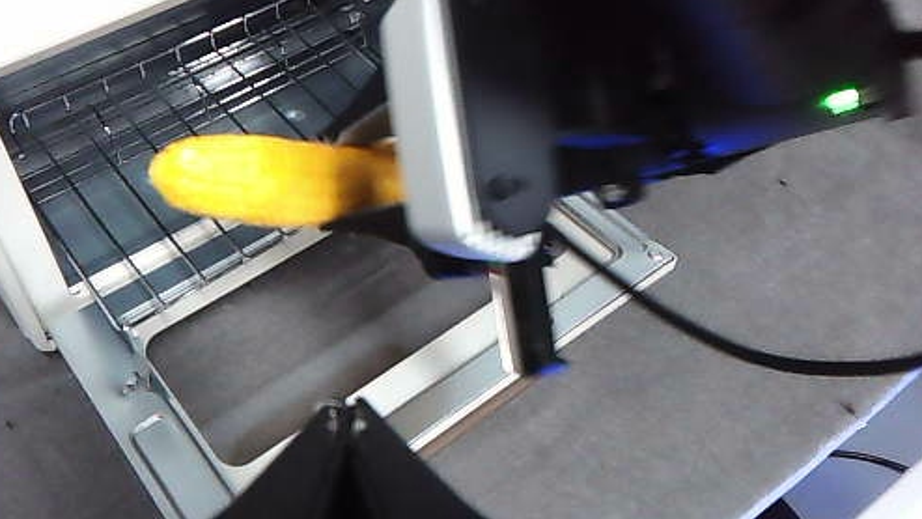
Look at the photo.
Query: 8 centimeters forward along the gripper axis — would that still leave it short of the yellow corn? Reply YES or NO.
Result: YES
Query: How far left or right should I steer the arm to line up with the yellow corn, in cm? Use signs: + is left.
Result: +2.7
